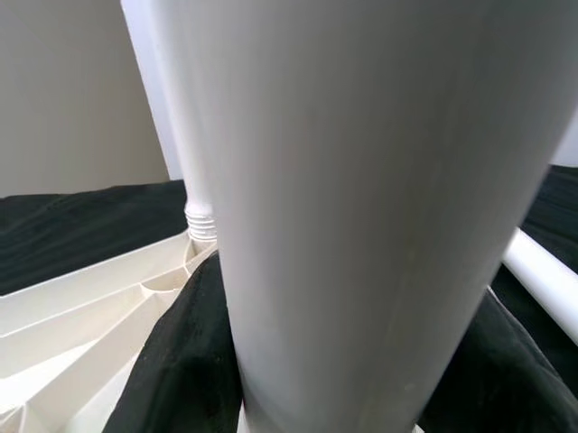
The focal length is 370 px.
Input: What's the z-distance of point (258, 389) from the camera, in cm? Just the number.
Output: 6.3
Input: Give a pixel on a leg, and its distance along the optical axis in cm.
Output: (362, 207), 5.1 cm
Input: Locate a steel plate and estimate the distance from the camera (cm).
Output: Not in this picture.
